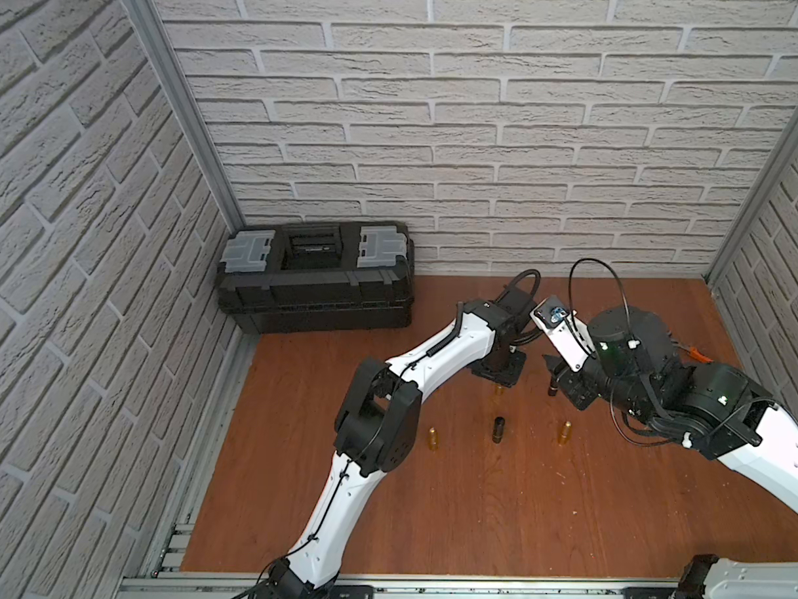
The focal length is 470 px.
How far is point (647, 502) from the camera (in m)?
0.872
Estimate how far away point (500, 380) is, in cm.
88.5
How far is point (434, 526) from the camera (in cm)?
84.1
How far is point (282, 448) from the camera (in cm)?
93.5
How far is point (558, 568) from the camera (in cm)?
80.4
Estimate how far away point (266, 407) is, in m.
0.997
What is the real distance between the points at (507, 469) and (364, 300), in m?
0.457
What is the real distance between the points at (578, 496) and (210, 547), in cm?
65.5
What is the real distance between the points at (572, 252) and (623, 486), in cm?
59.0
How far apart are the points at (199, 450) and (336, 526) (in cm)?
52.2
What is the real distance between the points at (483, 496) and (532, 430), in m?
0.169
